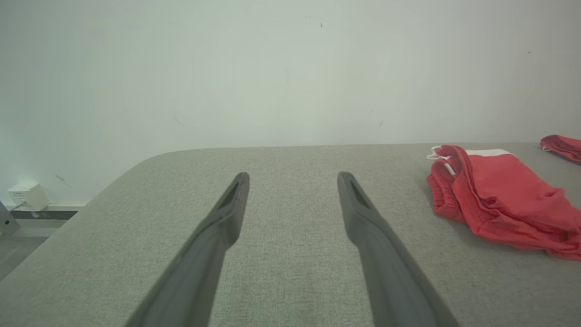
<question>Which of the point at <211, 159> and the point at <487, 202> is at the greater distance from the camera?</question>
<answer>the point at <211, 159></answer>
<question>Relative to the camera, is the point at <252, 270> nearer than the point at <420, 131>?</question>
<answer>yes</answer>
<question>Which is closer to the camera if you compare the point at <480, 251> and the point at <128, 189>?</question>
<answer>the point at <480, 251></answer>
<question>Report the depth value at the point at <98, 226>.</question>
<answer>291mm</answer>
